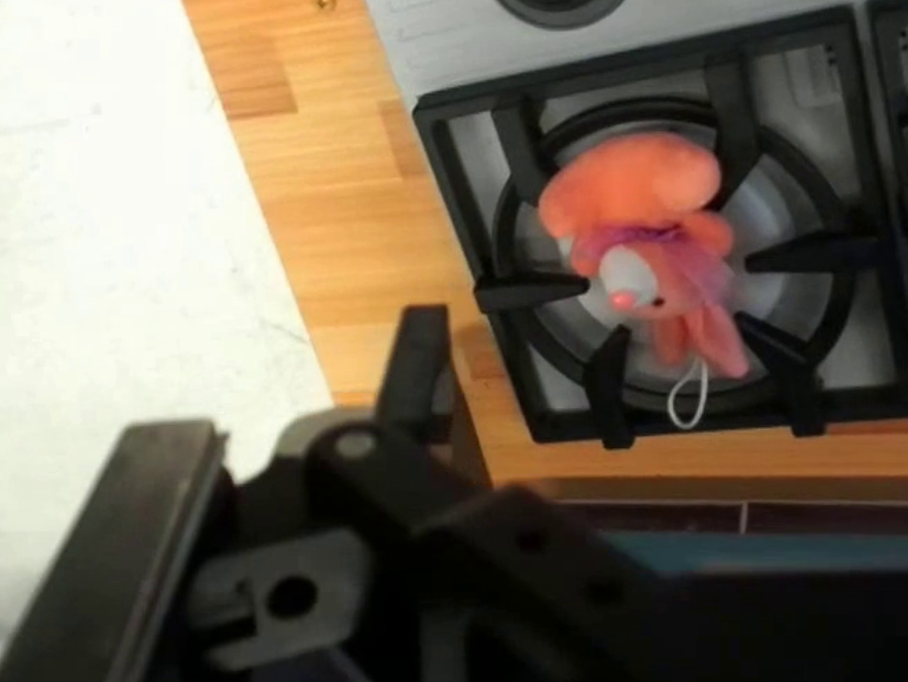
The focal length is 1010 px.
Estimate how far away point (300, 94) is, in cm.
35.9
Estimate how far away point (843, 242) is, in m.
0.297
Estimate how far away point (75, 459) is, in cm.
136.8
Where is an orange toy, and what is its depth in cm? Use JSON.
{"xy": [628, 194], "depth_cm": 28.8}
